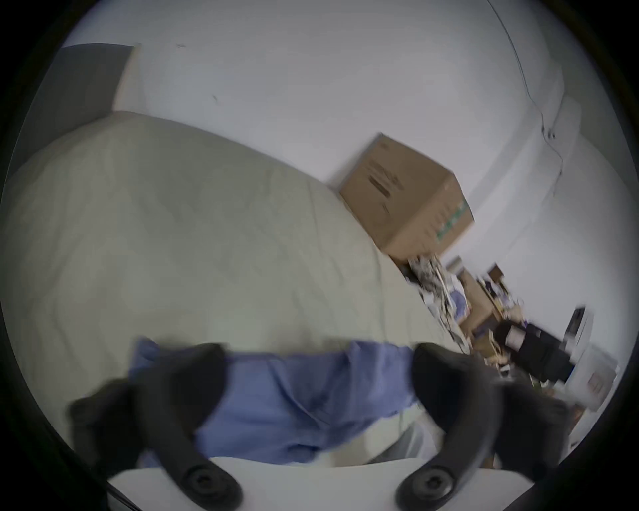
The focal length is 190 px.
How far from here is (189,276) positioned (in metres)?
0.234

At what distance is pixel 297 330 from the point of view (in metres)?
0.291

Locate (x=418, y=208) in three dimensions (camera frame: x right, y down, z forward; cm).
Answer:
(43.1, -21.1, 74.2)

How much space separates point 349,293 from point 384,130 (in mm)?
1087

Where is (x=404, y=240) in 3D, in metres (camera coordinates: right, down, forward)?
(0.401, -0.076, 0.837)

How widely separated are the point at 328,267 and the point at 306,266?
74 millimetres

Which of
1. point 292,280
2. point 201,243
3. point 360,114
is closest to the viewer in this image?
point 201,243

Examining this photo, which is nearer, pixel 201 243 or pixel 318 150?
pixel 201 243

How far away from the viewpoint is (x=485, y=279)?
1926mm

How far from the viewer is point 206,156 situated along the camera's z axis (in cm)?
50.9

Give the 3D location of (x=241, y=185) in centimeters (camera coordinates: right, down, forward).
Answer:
(-23.5, -21.2, 50.6)

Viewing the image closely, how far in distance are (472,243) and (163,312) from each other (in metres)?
3.220

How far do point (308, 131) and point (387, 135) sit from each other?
525 mm

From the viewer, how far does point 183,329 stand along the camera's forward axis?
18.3cm

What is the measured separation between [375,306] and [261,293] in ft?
1.031

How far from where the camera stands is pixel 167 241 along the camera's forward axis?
24.3 centimetres

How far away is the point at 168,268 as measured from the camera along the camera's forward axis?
0.217m

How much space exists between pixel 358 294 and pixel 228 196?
42.0cm

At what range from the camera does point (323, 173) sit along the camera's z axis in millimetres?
1118

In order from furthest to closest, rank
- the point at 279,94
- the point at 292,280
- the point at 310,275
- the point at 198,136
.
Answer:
the point at 279,94, the point at 198,136, the point at 310,275, the point at 292,280

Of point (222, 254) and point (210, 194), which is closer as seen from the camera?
point (222, 254)

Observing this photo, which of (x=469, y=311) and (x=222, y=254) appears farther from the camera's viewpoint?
(x=469, y=311)

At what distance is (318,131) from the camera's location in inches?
35.75
